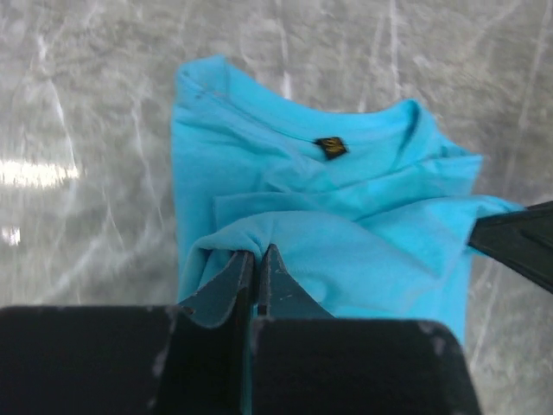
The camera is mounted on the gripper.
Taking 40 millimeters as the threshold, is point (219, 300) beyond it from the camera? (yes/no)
yes

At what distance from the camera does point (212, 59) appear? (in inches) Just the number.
7.5

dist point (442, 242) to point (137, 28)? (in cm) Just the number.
21.9

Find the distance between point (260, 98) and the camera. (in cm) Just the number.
20.3

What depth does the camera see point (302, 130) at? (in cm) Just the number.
21.7

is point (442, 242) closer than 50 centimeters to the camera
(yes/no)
yes

